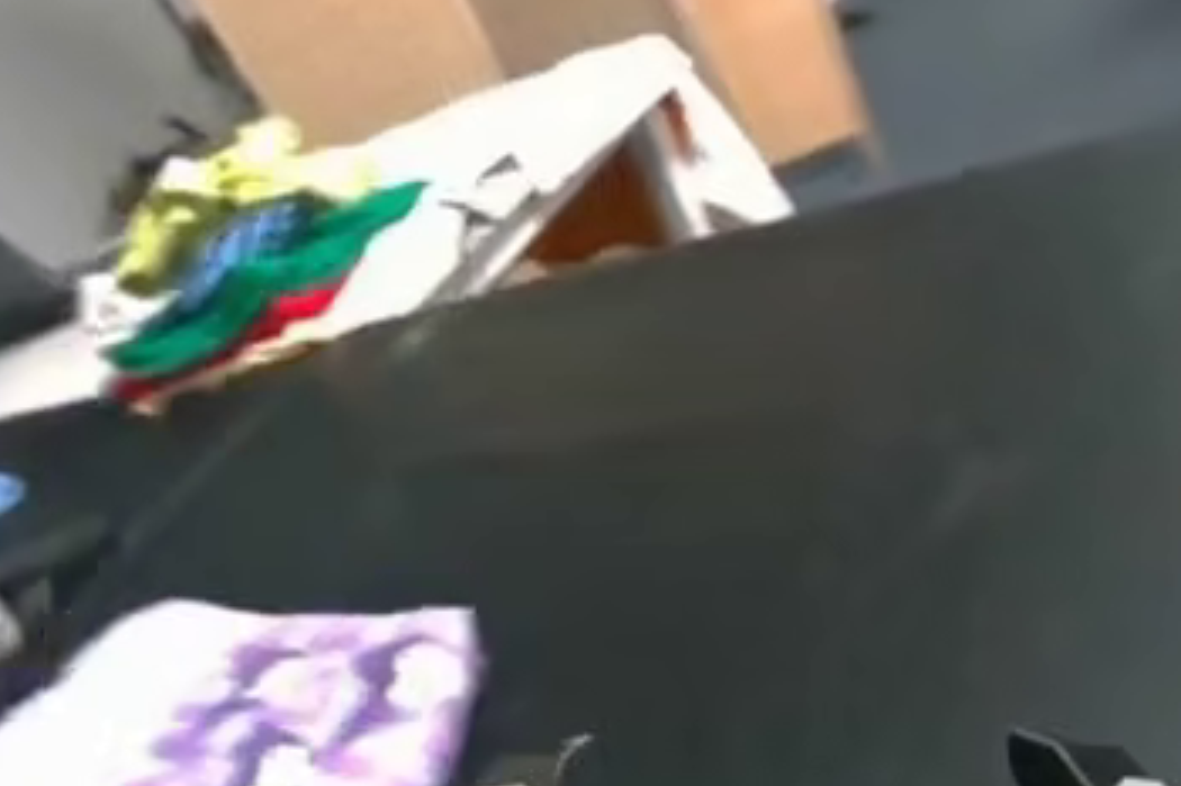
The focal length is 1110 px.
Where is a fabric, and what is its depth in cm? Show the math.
Pixel: (173, 349)
Edge pixels: (128, 372), (423, 187)
Size in pixels = sqrt((423 - 128)^2 + (372 - 187)^2) = 348 px
Physical size: about 31.2 cm
Distance = focal length * physical size / size in pixels = 1110 * 31.2 / 348 = 99.5 cm
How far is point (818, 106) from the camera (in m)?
2.65
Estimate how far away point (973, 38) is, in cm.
319.0
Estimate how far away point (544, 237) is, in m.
1.47
